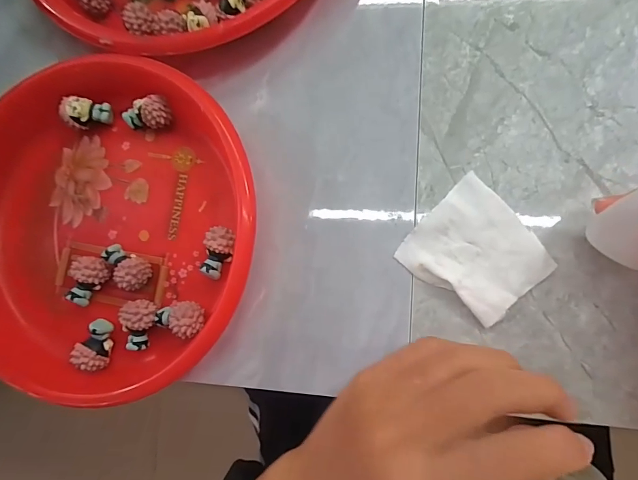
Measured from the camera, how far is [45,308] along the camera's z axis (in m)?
0.27

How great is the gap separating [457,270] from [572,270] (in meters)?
0.06

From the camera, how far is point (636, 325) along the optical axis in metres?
0.18

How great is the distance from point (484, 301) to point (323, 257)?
0.09m

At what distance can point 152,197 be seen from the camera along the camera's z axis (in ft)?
0.81

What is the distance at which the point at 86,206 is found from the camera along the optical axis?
25.3cm

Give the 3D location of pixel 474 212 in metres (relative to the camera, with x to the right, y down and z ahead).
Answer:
(0.085, -0.015, 0.206)

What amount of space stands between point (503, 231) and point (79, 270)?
9.48 inches

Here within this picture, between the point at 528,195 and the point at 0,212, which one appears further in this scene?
the point at 0,212

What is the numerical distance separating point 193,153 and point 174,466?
4.455 ft

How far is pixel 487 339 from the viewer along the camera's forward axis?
199 mm

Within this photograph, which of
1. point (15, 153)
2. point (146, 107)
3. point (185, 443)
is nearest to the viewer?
point (146, 107)

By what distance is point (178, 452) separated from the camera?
126.0 cm

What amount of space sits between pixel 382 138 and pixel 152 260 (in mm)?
156

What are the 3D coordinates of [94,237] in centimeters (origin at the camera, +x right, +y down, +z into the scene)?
(-14.0, -0.1, 24.5)

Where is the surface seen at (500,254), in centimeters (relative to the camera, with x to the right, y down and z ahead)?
(9.8, 0.8, 20.2)

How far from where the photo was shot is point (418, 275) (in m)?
0.21

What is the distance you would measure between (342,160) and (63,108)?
6.82 inches

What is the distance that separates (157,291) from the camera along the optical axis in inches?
9.34

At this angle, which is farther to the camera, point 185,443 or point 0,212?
point 185,443

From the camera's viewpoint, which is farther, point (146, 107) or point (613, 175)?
point (146, 107)

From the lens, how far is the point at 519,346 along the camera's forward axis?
19.6cm

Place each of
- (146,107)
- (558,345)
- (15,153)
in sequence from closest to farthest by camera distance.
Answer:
(558,345)
(146,107)
(15,153)
